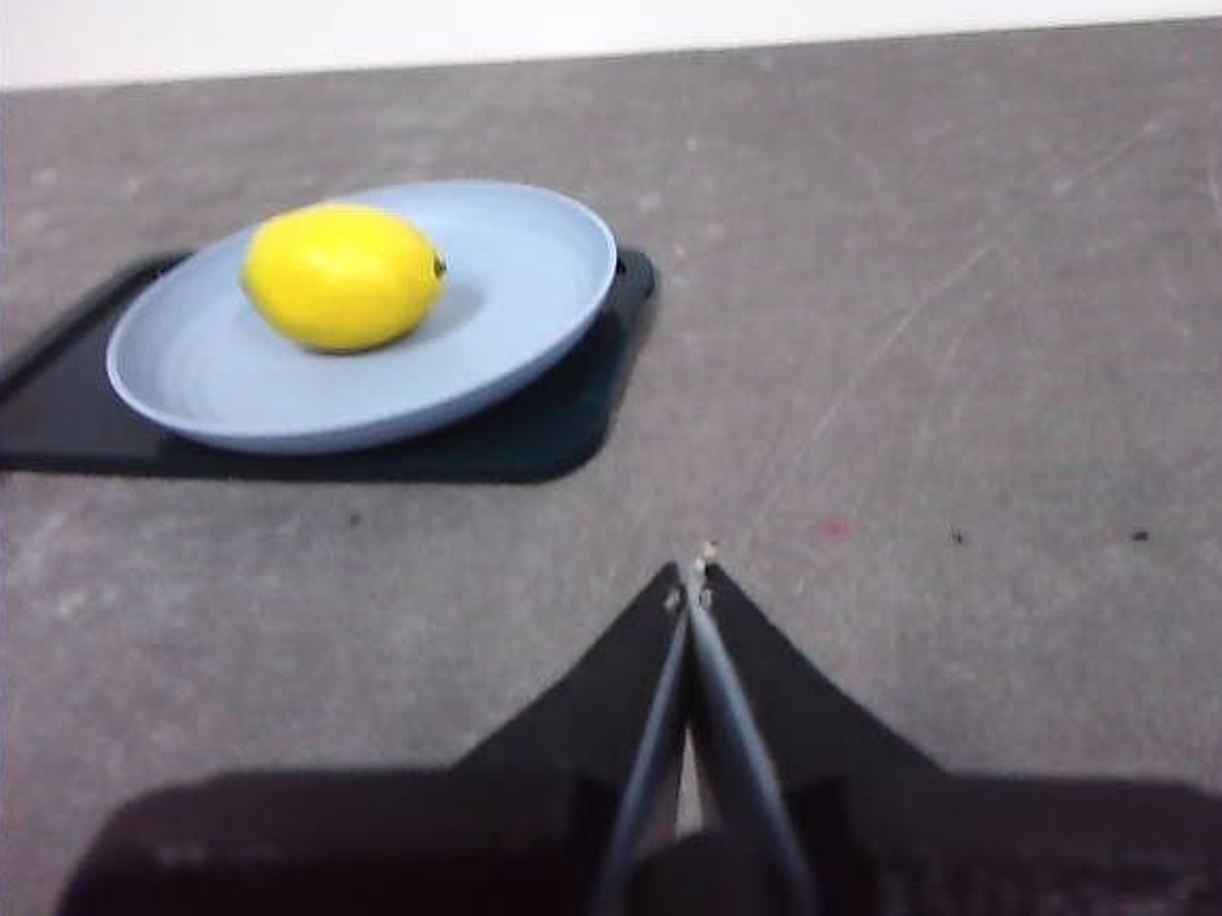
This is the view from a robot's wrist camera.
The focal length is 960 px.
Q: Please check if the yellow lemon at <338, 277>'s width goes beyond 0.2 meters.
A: No.
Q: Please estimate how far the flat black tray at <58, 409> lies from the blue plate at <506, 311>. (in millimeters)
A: 181 millimeters.
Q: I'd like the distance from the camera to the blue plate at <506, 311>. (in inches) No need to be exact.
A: 16 inches.
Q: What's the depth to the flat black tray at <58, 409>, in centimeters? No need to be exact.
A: 39 centimeters.
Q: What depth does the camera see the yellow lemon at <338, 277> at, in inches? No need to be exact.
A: 14 inches.
